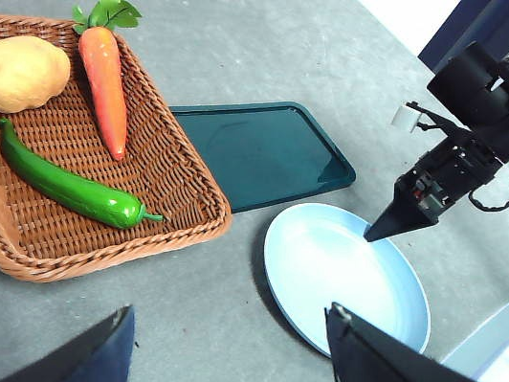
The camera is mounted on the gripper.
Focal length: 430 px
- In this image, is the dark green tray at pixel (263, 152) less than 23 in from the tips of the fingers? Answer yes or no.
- Yes.
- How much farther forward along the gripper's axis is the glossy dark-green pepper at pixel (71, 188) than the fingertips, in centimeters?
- 23.5 cm.
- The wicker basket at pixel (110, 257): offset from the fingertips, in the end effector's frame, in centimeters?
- Left: 8.7 cm; down: 5.5 cm; forward: 17.1 cm.
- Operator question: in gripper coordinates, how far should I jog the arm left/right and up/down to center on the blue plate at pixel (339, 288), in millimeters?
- Right: 117 mm; down: 153 mm.
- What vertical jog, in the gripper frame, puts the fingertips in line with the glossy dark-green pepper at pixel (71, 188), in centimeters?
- Down: 2.2 cm.
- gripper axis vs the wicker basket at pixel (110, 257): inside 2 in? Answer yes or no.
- No.
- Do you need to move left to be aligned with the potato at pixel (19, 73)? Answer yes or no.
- Yes.
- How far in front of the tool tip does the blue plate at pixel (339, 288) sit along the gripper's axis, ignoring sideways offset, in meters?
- 0.306 m.
